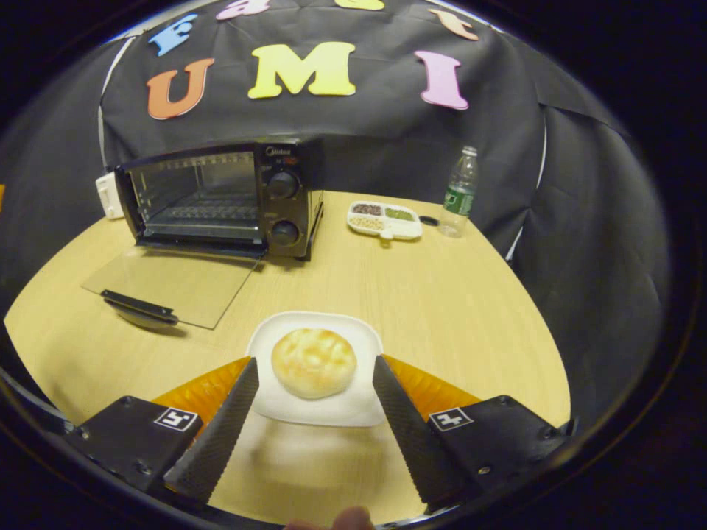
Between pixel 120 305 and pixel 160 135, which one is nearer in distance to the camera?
pixel 120 305

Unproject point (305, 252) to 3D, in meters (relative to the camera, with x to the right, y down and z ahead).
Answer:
(-0.069, -0.020, 0.333)

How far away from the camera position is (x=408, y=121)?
604 millimetres

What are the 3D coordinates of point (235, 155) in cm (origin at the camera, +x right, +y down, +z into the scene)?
(-14.2, -16.0, 24.0)

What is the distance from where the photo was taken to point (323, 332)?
0.204 metres

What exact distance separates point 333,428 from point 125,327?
11.45 inches

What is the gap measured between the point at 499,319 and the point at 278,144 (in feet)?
1.277

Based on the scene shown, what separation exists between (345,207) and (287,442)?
0.517 meters

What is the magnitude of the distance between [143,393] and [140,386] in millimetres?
11

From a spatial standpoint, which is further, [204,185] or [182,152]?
[204,185]

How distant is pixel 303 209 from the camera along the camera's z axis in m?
0.297

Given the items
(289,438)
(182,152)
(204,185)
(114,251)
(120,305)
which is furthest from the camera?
(204,185)

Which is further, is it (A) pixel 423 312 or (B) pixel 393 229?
(B) pixel 393 229

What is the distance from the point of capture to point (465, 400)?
0.087m

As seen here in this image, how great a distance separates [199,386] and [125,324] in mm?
242

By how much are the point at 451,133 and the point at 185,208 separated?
80.7 cm

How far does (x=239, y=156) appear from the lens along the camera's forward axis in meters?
0.242

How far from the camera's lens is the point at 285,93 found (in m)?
0.537

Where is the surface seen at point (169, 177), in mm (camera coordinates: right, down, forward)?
(-356, -205, 331)

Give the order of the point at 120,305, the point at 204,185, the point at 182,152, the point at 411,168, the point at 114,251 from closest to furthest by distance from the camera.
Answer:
the point at 120,305, the point at 182,152, the point at 114,251, the point at 204,185, the point at 411,168

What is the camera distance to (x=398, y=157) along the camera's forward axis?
26.58 inches

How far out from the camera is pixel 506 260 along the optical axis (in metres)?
0.896

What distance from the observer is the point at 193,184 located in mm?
420
